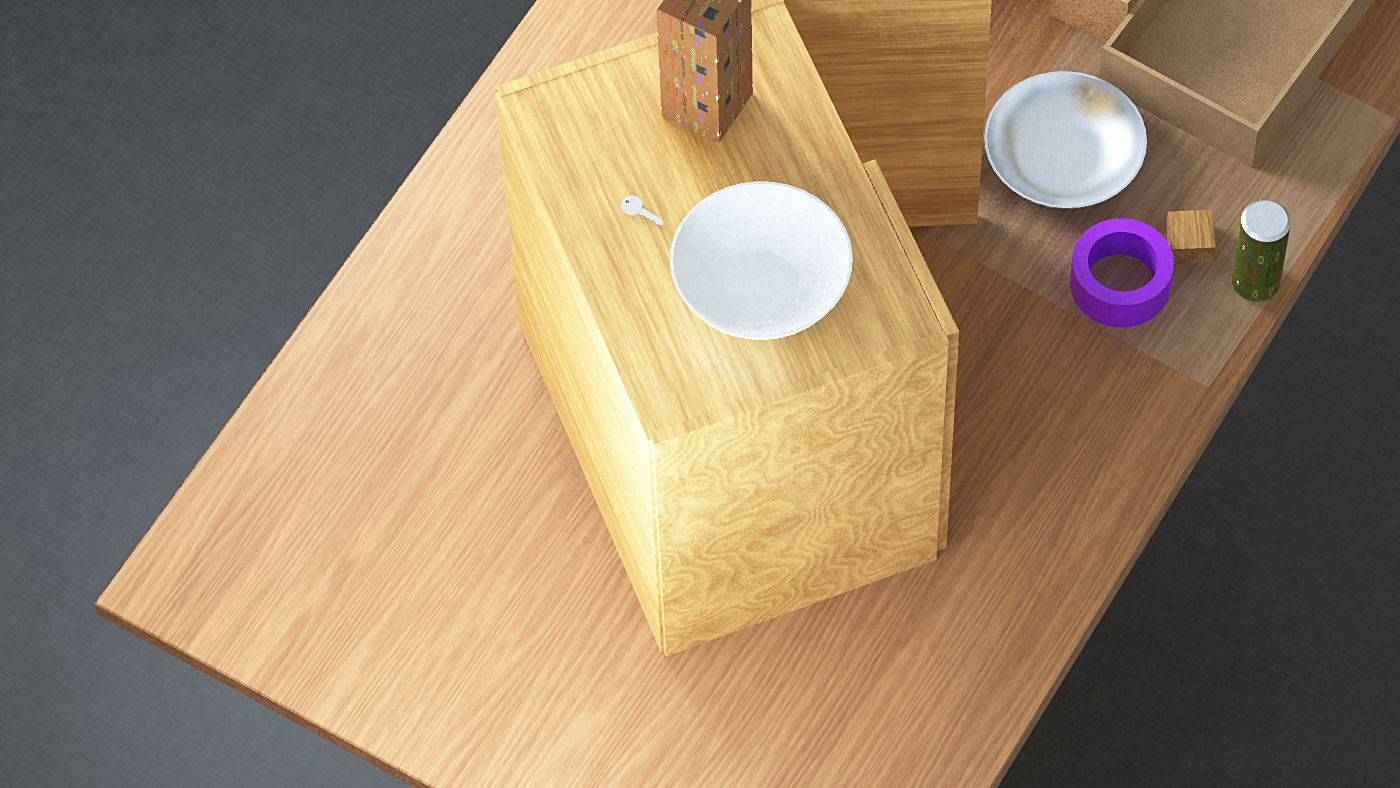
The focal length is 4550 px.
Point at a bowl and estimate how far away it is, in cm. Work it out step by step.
Pixel: (761, 260)
Opposite edges: (701, 318), (820, 200)
Apparent span = sqrt((820 - 701)^2 + (318 - 200)^2) = 168 px
Actual span ≈ 16.6 cm
Distance from the camera = focal length * actual span / apparent span = 4550 * 16.6 / 168 = 449.6 cm
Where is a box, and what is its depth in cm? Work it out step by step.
Pixel: (705, 62)
Opposite edges: (659, 72), (752, 70)
Apparent span = sqrt((752 - 659)^2 + (72 - 70)^2) = 93 px
Actual span ≈ 9.6 cm
Distance from the camera = focal length * actual span / apparent span = 4550 * 9.6 / 93 = 469.7 cm
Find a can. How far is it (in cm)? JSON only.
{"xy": [1261, 250], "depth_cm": 487.0}
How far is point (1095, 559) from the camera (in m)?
4.817
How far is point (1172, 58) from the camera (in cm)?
512.3
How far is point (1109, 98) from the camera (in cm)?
506.7
